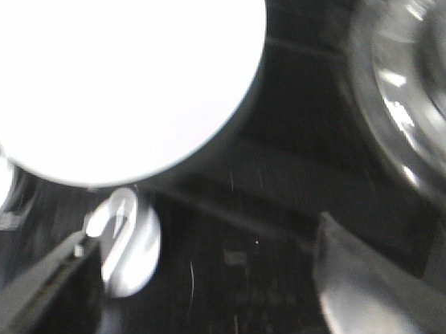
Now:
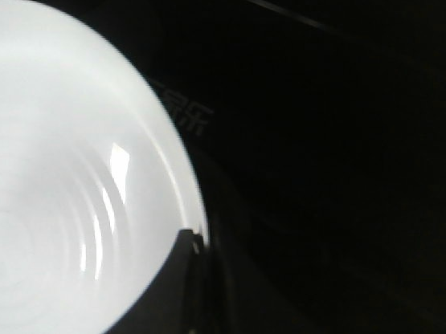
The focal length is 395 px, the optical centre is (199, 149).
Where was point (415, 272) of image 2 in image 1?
[311, 220]
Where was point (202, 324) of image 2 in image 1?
on the gripper
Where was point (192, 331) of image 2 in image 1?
on the gripper
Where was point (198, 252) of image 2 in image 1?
on the gripper
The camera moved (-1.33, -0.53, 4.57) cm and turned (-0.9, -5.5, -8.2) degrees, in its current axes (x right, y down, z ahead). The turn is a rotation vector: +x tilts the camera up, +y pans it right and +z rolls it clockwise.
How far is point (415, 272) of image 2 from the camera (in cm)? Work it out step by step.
Match in image 1: (311, 220)
Lens distortion: small
With the camera's turn undone = (311, 220) rotated by (0.9, 5.5, 8.2) degrees = (341, 234)
Parallax in x = 341 - 415 = -74 px
Pixels from centre = 341 - 199 = 142 px
Depth = (focal length * move right - pixels from centre * move ahead) / parallax = (395 * (-1.33) - 142 * 4.57) / (-74) = (-525.35 - 648.94) / (-74) = -1174.29 / (-74) = 15.9 cm
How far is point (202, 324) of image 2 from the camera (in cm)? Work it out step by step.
Match in image 1: it moves with the camera, so can't triangulate
Estimated depth: about 8.7 cm
